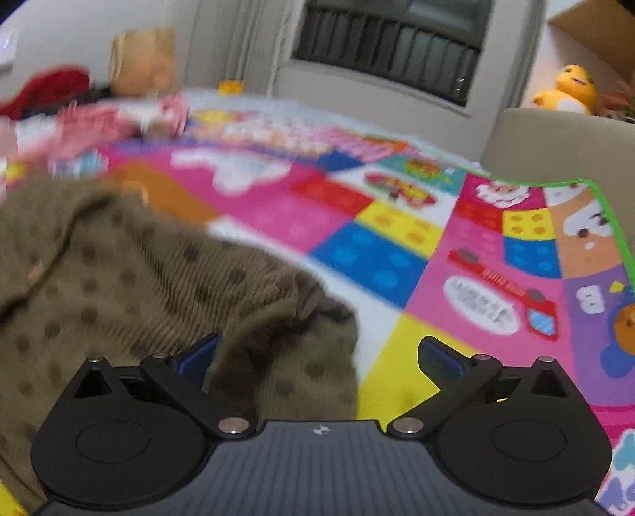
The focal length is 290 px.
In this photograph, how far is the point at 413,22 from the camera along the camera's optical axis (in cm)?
152.6

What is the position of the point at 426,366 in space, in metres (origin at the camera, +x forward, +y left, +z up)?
(0.115, -0.045, -0.041)

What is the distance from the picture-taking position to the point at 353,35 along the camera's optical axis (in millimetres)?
1751

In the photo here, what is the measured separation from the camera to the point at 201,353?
0.100m

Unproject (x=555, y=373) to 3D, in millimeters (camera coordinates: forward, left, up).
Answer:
(66, -72, -33)

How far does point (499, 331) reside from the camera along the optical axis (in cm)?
23.0

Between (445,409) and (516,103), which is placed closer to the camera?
(445,409)

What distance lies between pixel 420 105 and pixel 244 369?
7.178 feet

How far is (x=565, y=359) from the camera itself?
20.8 centimetres

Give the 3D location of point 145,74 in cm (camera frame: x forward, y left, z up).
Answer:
(83.5, 70.1, 77.4)

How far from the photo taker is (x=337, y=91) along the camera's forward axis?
1940 millimetres

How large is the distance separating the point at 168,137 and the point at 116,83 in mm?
845

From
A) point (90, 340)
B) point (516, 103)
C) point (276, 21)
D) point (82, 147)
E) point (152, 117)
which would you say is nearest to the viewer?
point (90, 340)

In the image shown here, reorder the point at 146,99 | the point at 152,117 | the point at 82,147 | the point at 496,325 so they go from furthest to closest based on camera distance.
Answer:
the point at 146,99
the point at 152,117
the point at 82,147
the point at 496,325

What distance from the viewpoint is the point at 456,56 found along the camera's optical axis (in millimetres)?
1596

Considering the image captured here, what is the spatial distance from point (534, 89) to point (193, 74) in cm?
217.5

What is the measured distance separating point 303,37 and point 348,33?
374 mm

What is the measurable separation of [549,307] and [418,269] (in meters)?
0.181

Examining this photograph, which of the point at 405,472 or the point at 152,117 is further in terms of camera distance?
the point at 152,117

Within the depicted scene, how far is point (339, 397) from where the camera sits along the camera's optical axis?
150 mm

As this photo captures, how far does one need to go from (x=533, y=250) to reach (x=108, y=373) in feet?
1.613

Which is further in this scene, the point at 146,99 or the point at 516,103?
the point at 516,103

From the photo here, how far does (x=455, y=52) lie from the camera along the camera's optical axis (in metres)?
1.580
